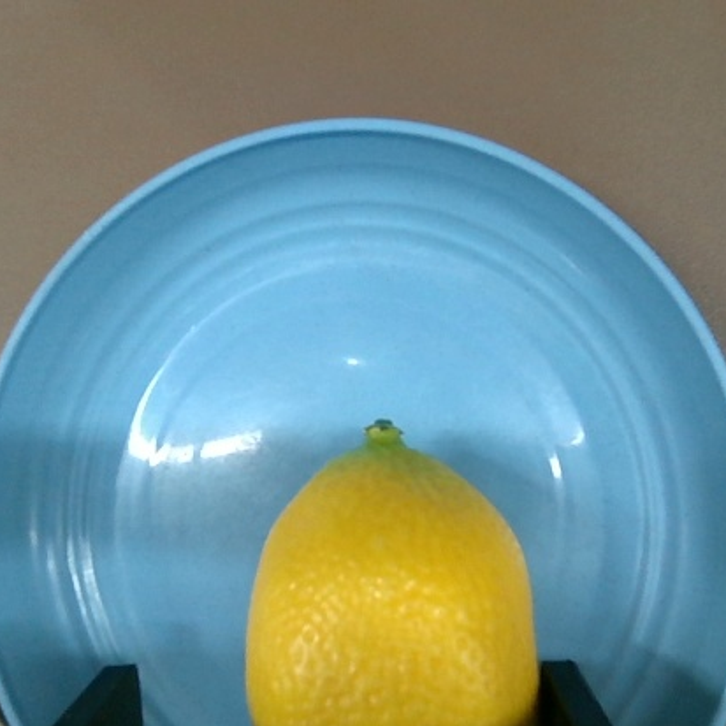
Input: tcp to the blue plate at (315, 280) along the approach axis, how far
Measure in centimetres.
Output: Approx. 3.4 centimetres
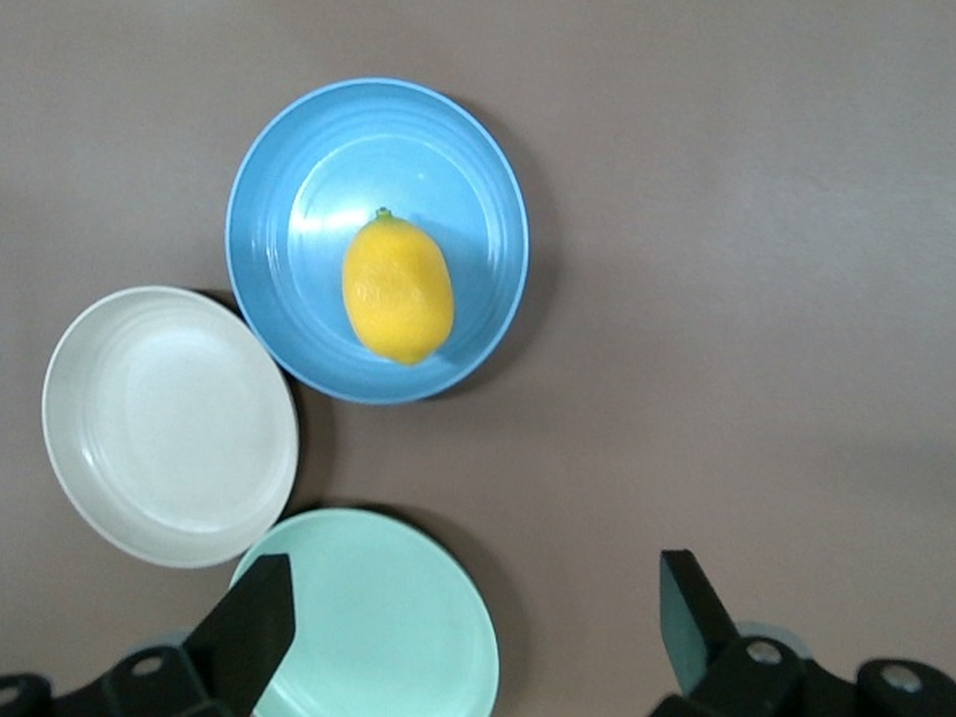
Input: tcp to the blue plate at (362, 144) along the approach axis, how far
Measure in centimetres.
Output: Approx. 25.1 centimetres
